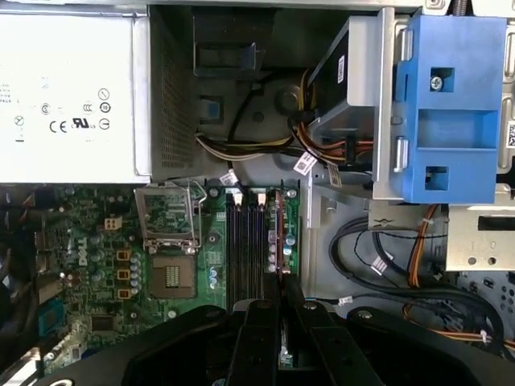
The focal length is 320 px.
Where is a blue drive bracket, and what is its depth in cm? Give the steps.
Position in the image: (449, 84)
Opposite edges: (442, 203), (453, 16)
Span in the image = √((453 − 442)² + (203 − 16)²) = 187 px
Physical span ≈ 8.2 cm
Depth = focal length × physical span / span in the image = 320 × 8.2 / 187 = 14.0 cm
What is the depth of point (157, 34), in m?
0.154
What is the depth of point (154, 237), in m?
0.291
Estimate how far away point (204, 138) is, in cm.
27.6
